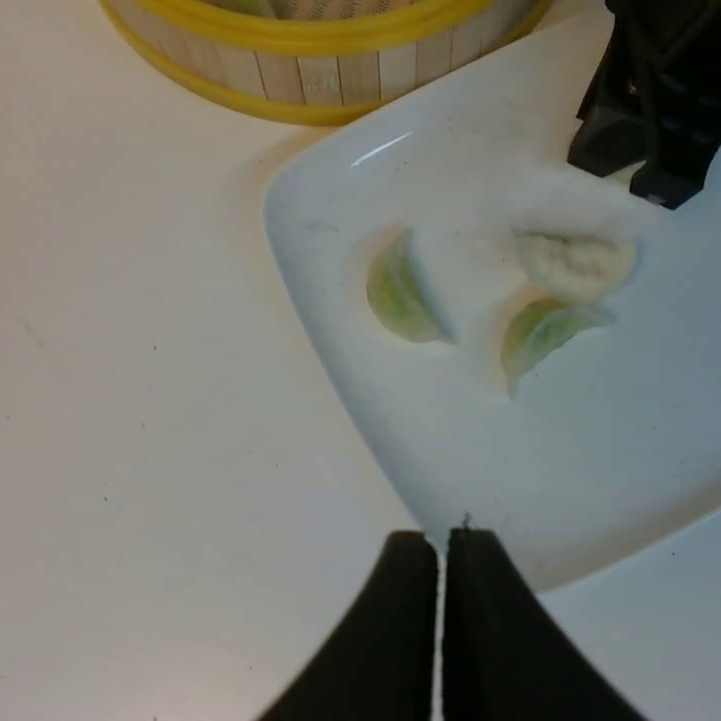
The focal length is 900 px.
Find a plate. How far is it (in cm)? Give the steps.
Position in the image: (688, 397)
Endpoints: (451, 75), (703, 516)
Span in pixels = sqrt((703 - 451)^2 + (516 - 75)^2) = 508 px
True span ≈ 23.8 cm
Distance = focal length * true span / span in pixels = 900 * 23.8 / 508 = 42.2 cm
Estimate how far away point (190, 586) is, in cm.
39.1
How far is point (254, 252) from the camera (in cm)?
43.2
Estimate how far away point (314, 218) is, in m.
0.424
